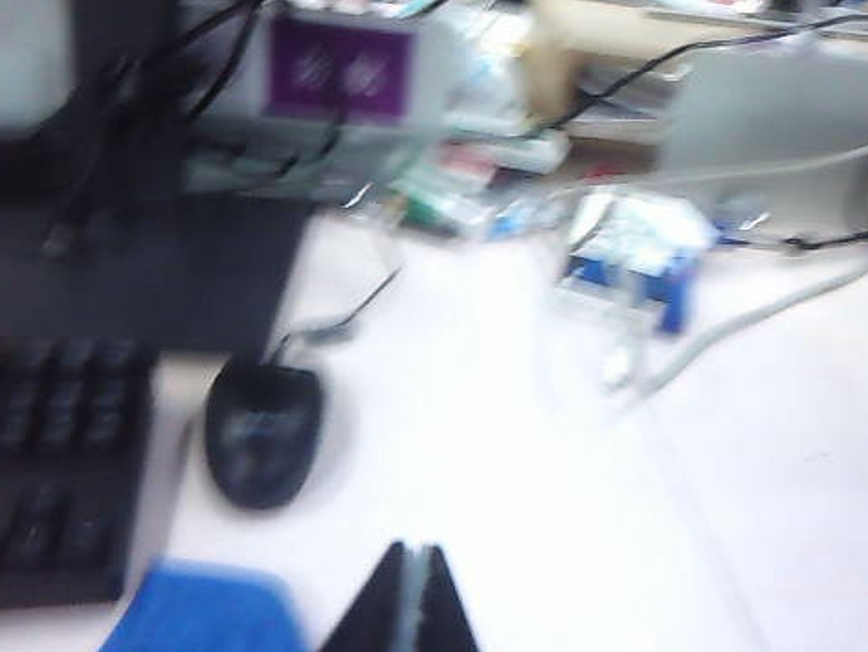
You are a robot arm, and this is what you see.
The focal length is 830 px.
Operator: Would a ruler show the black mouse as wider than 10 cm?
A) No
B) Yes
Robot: A) No
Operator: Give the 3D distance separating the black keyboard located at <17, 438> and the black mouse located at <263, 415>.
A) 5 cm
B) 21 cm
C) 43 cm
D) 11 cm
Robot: D) 11 cm
